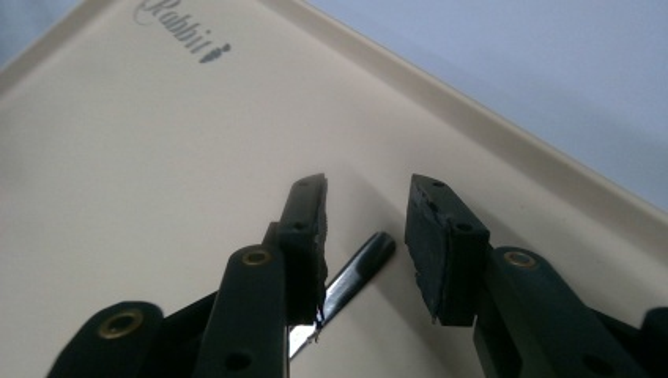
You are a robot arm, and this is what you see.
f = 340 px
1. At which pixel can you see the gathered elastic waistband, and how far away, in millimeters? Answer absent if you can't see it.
absent
2. Can you see the tray? (Y/N)
Y
